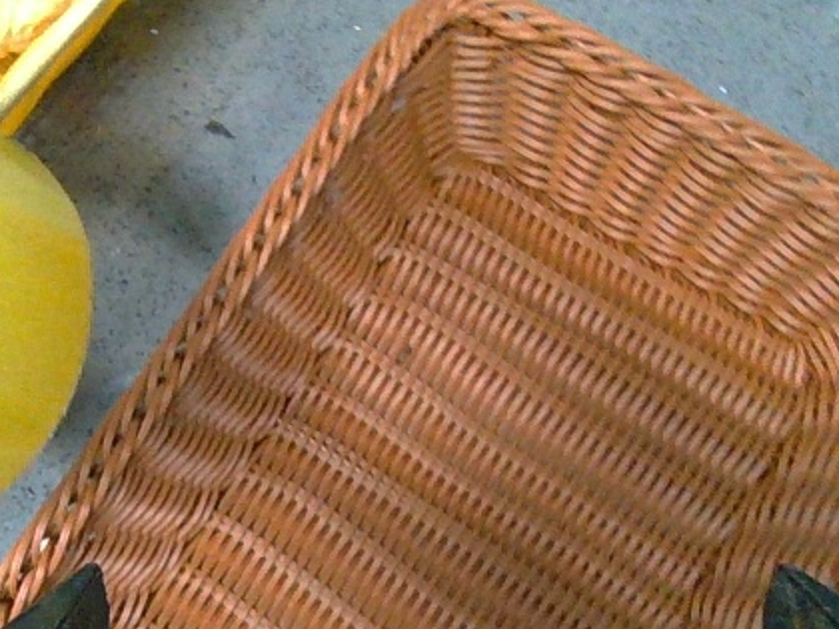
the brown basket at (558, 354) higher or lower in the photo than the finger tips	Higher.
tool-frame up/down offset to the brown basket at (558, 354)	Down 0.064 m.
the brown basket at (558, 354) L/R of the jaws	Right.
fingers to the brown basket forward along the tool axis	0.198 m.
